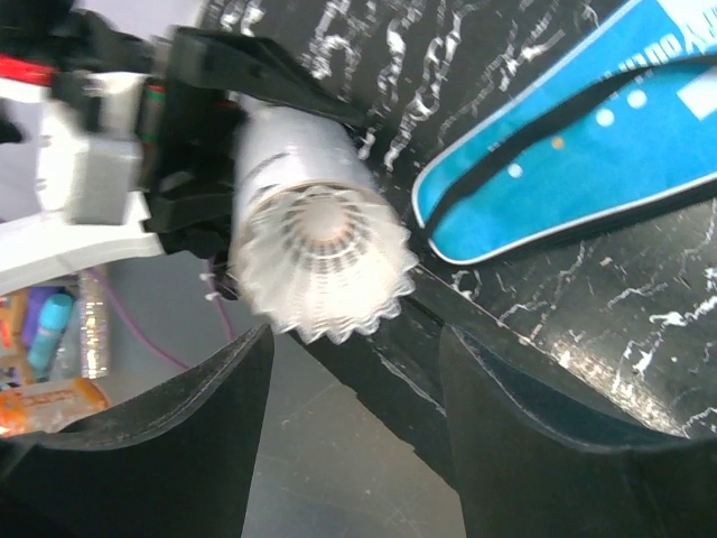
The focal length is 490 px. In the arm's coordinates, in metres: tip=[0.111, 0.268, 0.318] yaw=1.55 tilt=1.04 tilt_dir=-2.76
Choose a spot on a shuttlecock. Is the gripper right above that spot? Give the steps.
Shuttlecock: pixel (322, 257)
Going straight down, the gripper lands at: (565, 315)
Error right in the image ≈ -0.042 m
Error up in the image ≈ 0.029 m
Image right, in the arm's axes = (cos(yaw), sin(yaw)) = (cos(1.55), sin(1.55)) = (0.021, 1.000)
Image up, in the arm's axes = (-sin(yaw), cos(yaw)) = (-1.000, 0.021)
Move = error right × image right + error up × image up = -0.042 × (0.021, 1.000) + 0.029 × (-1.000, 0.021) = (-0.030, -0.041) m
Goal = tip + move = (0.111, 0.268) + (-0.030, -0.041) = (0.081, 0.227) m
Distance to move = √((-0.030)² + (-0.041)²) = 0.051 m
Lined up (within 0.02 m)? 0.051 ≥ 0.02, so no
